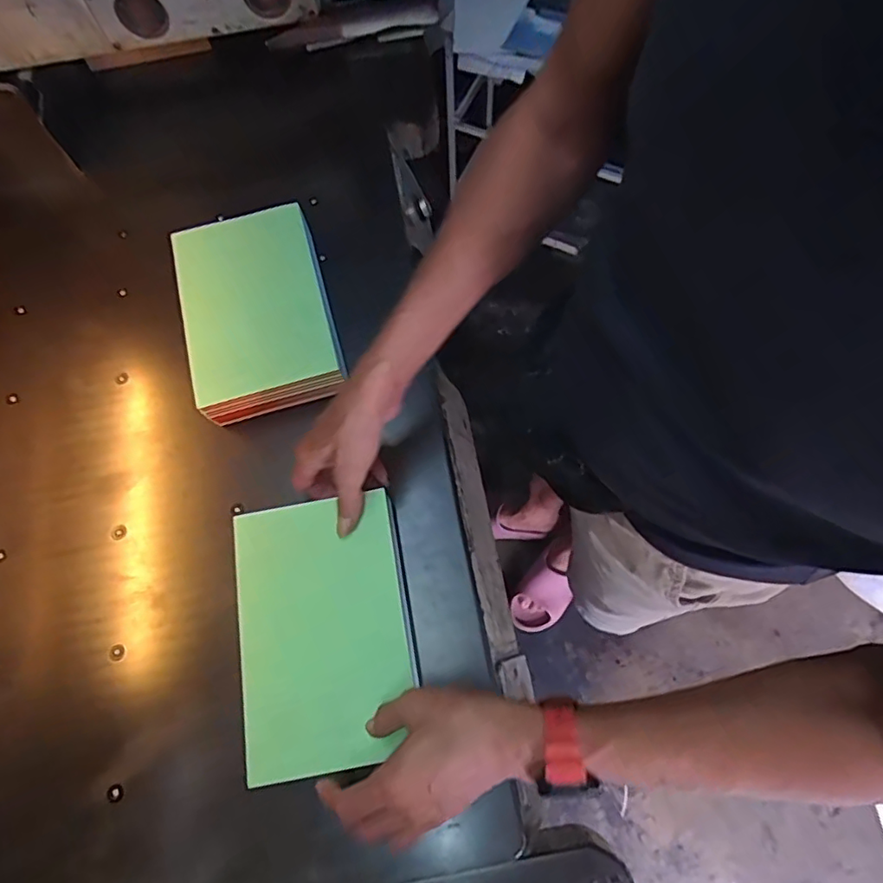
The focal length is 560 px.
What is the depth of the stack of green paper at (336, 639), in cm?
47.5
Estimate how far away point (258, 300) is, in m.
0.565
